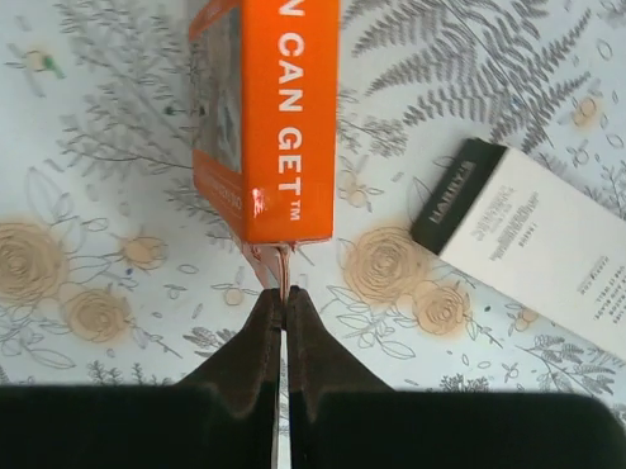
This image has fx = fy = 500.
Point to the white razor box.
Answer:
column 569, row 263
